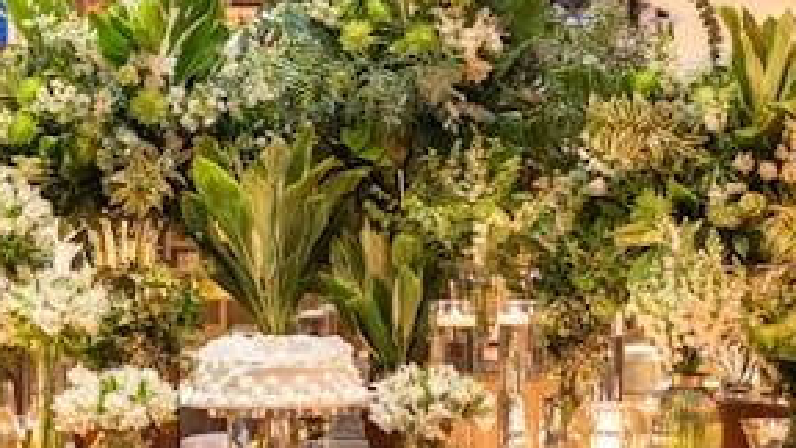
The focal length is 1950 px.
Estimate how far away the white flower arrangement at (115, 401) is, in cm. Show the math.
Opposite edges: (54, 402), (177, 399)
Actual size ≈ 28.2 cm
Size in pixels = √((177 − 54)² + (402 − 399)²) = 123 px
Distance = focal length × actual size / size in pixels = 1950 × 28.2 / 123 = 447.1 cm
